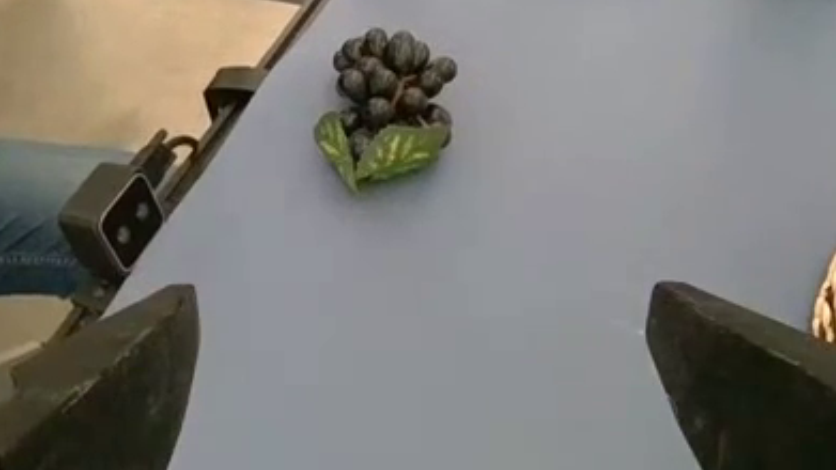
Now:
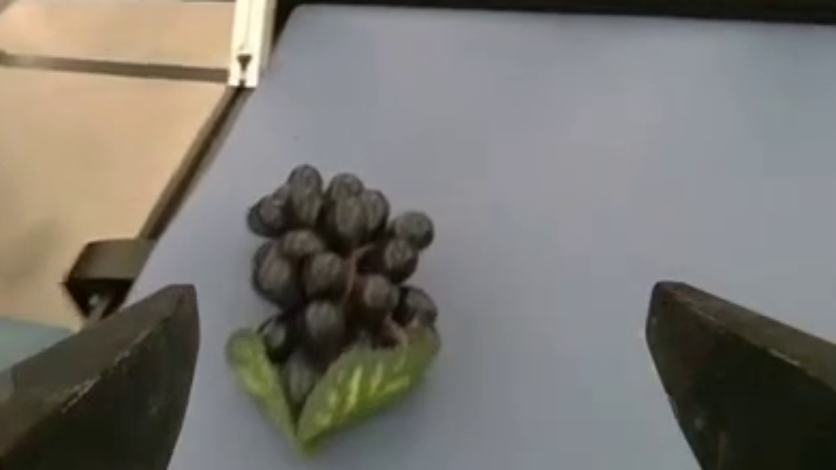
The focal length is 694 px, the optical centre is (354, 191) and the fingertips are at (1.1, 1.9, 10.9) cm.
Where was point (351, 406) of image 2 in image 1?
[390, 162]
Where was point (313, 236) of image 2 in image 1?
[379, 61]
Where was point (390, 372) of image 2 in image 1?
[416, 144]
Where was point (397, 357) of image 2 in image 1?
[422, 135]
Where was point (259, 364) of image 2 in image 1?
[336, 134]
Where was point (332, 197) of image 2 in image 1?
[394, 41]
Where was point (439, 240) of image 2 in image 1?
[459, 81]
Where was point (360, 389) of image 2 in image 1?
[397, 150]
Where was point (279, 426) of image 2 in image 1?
[343, 172]
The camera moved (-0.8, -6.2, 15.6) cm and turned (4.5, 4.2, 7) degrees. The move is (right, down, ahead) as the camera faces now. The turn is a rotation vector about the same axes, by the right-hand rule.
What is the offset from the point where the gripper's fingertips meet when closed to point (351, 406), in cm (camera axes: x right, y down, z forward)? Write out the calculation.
Match in image 1: (390, 162)
Lens distortion: small
Without the rotation = (390, 162) rotated by (-4.5, -4.2, -7) degrees = (339, 215)
Parallax in y = 215 - 406 = -191 px
Pixels from centre = 215 - 191 = 24 px
Depth = (focal length * move down - pixels from centre * move ahead) / parallax = (694 * (-6.2) - 24 * 15.6) / (-191) = (-4302.8 - 374.4) / (-191) = -4677.2 / (-191) = 24.5 cm
Right of the camera = (x - centre x) * depth / focal length = (351 - 354) * 24.5 / 694 = -0.1 cm
Down from the camera = (y - centre y) * depth / focal length = (406 - 191) * 24.5 / 694 = 7.6 cm
Offset = (right, down, depth) - fingertips = (-0.1, 7.6, 24.5) - (1.1, 1.9, 10.9) = (-1.2, 5.7, 13.6) cm
Between the fingers? no
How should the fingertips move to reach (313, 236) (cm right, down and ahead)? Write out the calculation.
Match in image 1: (379, 61)
Lens distortion: small
Without the rotation = (379, 61) rotated by (-4.5, -4.2, -7) degrees = (316, 118)
Parallax in y = 118 - 236 = -118 px
Pixels from centre = 118 - 191 = -73 px
Depth = (focal length * move down - pixels from centre * move ahead) / parallax = (694 * (-6.2) - (-73) * 15.6) / (-118) = (-4302.8 - (-1138.8)) / (-118) = -3164 / (-118) = 26.8 cm
Right of the camera = (x - centre x) * depth / focal length = (313 - 354) * 26.8 / 694 = -1.6 cm
Down from the camera = (y - centre y) * depth / focal length = (236 - 191) * 26.8 / 694 = 1.7 cm
Offset = (right, down, depth) - fingertips = (-1.6, 1.7, 26.8) - (1.1, 1.9, 10.9) = (-2.7, -0.2, 15.9) cm
Between the fingers? no
